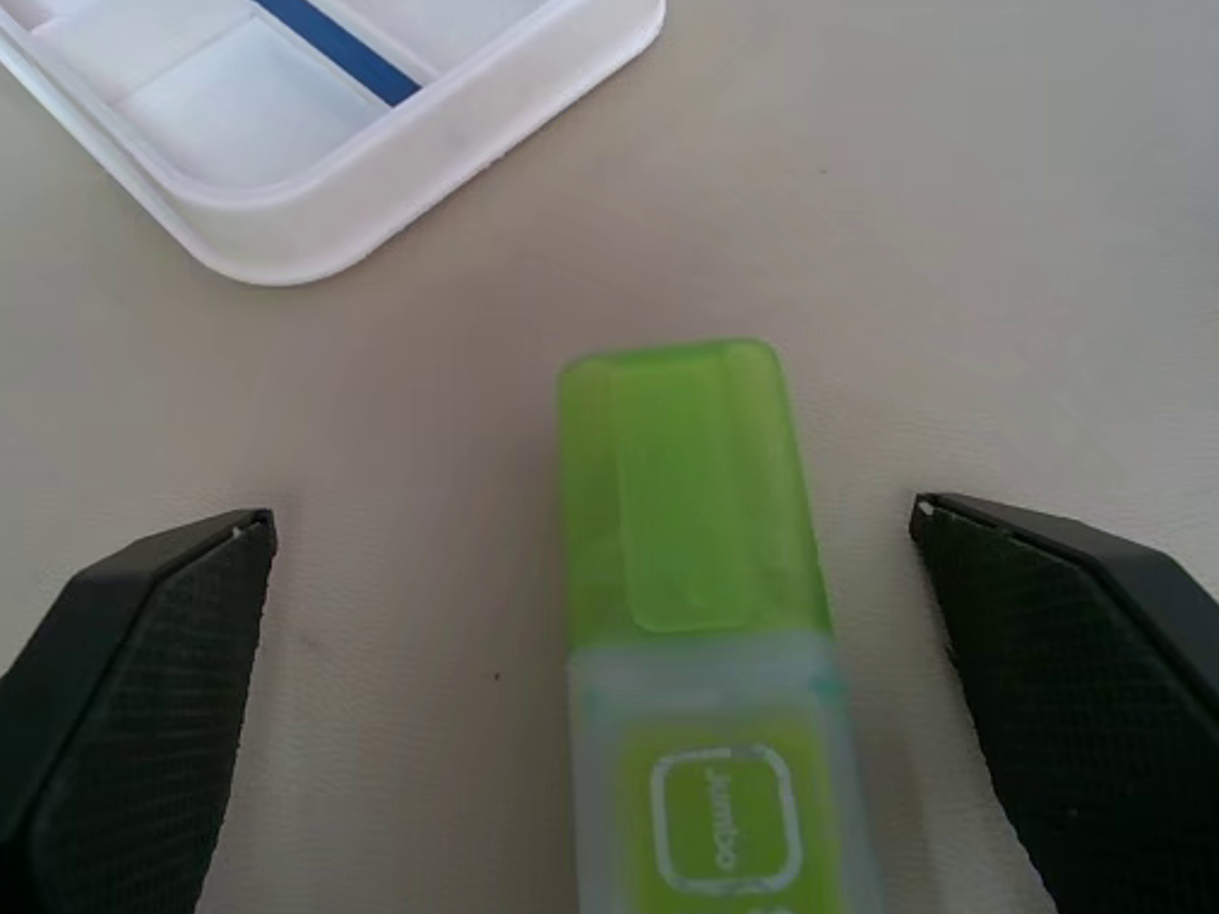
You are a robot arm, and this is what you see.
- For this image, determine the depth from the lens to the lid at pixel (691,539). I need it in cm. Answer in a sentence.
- The lid at pixel (691,539) is at a depth of 8.4 cm.
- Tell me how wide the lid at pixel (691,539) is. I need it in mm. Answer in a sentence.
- A grasp on the lid at pixel (691,539) requires a jaw opening of about 22 mm.
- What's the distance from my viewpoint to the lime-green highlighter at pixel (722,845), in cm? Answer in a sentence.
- The camera sees the lime-green highlighter at pixel (722,845) at a depth of 7.1 cm.
